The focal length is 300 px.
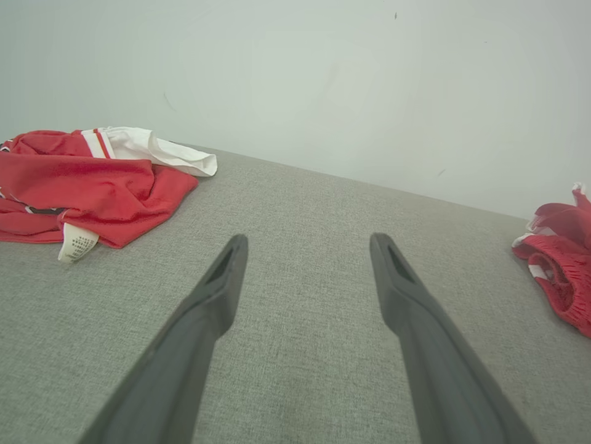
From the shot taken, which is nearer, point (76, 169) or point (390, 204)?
point (76, 169)

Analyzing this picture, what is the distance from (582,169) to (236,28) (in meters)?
0.759

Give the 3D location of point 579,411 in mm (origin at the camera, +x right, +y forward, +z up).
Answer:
(207, 193, -138)

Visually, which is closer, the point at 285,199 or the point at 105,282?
the point at 105,282

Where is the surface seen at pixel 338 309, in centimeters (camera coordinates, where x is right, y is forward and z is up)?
(3.5, 23.5, -7.1)

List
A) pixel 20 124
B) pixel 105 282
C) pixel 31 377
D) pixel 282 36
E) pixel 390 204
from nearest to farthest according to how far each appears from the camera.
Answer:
pixel 31 377 < pixel 105 282 < pixel 390 204 < pixel 282 36 < pixel 20 124

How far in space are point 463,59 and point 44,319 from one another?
0.693 meters

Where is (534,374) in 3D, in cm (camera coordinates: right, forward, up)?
(18.4, 21.1, -11.7)

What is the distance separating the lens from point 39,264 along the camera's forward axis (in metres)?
0.236

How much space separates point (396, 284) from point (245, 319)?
16.1 cm

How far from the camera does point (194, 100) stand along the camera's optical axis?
649mm

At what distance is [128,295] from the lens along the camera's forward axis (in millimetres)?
222

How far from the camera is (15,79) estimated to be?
684 millimetres

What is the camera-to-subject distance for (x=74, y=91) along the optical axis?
67.7 cm

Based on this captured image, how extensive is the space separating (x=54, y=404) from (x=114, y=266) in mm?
105

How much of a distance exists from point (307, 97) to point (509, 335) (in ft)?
1.755

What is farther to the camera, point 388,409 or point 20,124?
point 20,124

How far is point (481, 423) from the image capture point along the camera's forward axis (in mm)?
50

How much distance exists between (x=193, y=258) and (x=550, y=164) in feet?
2.372

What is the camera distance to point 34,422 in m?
0.155

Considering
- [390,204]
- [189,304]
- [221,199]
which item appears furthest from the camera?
[390,204]

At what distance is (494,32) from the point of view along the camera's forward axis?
51.5 cm

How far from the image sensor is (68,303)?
0.695ft
